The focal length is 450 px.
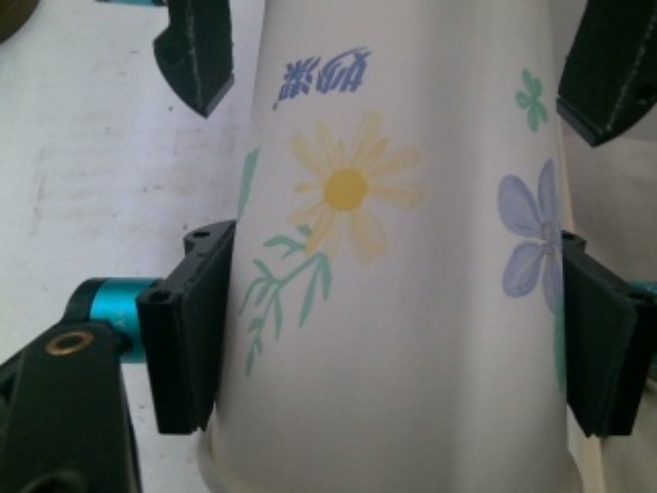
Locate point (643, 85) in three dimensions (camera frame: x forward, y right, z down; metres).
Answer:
(0.087, 0.063, -0.032)

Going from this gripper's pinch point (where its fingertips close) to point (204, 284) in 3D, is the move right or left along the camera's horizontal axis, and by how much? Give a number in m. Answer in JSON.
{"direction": "left", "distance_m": 0.033}

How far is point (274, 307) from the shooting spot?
0.062 metres

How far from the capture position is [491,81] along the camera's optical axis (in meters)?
0.062

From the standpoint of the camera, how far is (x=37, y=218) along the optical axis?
23.0 centimetres

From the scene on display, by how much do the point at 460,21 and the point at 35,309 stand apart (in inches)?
9.05

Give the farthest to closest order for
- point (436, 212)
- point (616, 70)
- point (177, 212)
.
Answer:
point (177, 212), point (616, 70), point (436, 212)

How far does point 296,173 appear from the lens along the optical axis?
0.062m

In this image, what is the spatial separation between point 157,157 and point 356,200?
208 mm

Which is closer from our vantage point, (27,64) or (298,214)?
(298,214)

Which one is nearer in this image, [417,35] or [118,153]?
[417,35]

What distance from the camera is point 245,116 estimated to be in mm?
243

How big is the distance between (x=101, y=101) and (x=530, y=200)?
0.841ft

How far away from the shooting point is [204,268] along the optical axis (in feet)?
0.249

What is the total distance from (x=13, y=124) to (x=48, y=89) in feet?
0.090

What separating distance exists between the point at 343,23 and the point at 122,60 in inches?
9.50

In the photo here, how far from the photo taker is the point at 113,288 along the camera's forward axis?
0.072 meters

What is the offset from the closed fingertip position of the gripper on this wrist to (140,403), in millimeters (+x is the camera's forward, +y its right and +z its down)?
(86, -96, 64)

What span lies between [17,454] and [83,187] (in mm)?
218

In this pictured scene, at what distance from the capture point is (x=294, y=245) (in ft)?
0.198

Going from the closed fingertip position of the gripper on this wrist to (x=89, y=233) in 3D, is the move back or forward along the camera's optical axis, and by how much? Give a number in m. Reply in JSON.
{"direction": "forward", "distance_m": 0.114}

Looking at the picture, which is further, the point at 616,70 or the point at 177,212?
the point at 177,212

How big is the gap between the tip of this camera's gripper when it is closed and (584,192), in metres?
0.315

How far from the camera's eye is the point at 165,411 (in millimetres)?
73

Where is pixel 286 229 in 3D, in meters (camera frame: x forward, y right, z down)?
(0.061, -0.006, -0.002)

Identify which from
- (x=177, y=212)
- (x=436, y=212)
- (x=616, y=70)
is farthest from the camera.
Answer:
(x=177, y=212)

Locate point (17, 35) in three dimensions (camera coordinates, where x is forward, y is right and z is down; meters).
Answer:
(0.268, -0.186, -0.126)
